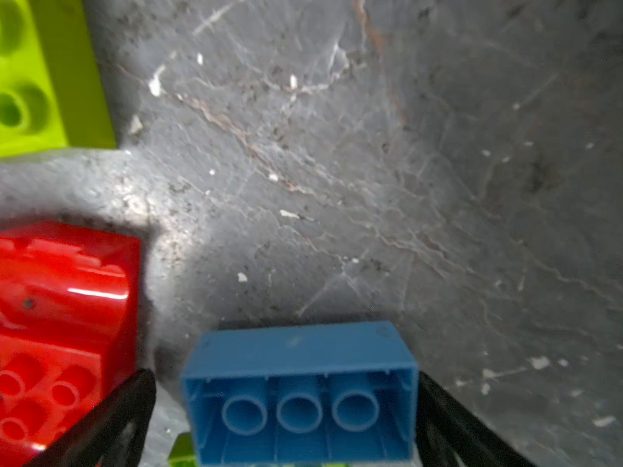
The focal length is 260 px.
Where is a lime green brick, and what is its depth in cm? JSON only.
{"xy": [13, 91], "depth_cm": 5.7}
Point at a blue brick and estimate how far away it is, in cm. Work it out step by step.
Position in the image: (301, 394)
Edges: (183, 396), (417, 390)
Size in pixels = sqrt((417 - 183)^2 + (396 - 390)^2) = 234 px
Actual size: about 6.4 cm
Distance from the camera = focal length * actual size / size in pixels = 260 * 6.4 / 234 = 7.1 cm
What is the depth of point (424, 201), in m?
0.081
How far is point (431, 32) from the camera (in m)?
0.071
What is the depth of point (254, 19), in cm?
7.2
